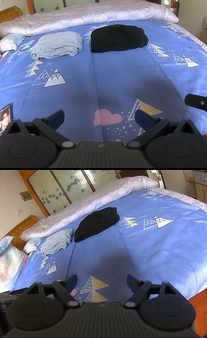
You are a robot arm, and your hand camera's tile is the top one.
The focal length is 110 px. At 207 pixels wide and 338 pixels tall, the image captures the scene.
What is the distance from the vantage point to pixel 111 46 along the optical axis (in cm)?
47.0

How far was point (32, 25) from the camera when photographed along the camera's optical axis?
2.792ft

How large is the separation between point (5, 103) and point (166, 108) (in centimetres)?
54.7

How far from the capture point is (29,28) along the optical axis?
798 mm

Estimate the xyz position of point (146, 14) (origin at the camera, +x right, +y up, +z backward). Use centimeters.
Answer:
(37.5, 60.0, -78.6)

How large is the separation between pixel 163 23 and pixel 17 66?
1.174 meters

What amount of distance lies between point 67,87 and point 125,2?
128.4 cm

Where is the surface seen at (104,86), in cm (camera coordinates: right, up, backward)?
(0.4, -0.9, -33.4)

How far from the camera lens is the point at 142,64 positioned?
1.312 ft

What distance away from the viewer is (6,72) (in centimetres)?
45.6

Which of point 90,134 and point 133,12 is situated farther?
point 133,12

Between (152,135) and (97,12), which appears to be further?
(97,12)

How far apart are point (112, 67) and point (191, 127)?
0.350 metres

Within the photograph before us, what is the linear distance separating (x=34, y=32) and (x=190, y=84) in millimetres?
1151

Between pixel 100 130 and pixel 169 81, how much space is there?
0.268m

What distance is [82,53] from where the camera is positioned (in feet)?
1.604

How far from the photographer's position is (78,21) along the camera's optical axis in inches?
30.90

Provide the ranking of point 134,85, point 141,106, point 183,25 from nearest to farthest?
1. point 141,106
2. point 134,85
3. point 183,25

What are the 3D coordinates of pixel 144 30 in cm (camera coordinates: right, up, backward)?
(27.7, 35.4, -65.0)

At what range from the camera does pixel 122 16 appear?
786mm

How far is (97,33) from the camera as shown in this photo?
0.536m

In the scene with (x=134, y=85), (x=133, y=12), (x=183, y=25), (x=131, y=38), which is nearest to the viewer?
(x=134, y=85)
